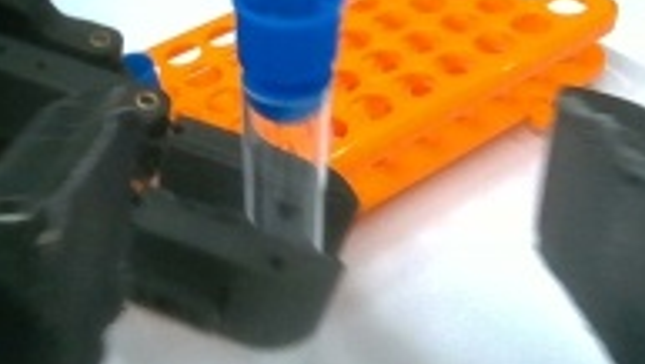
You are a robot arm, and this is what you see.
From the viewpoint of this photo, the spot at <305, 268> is 5 inches away.
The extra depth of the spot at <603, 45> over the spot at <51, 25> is 9 inches.
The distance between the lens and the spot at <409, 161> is 13 inches.
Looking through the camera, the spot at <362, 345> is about 11 inches away.
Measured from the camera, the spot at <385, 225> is 13 inches away.
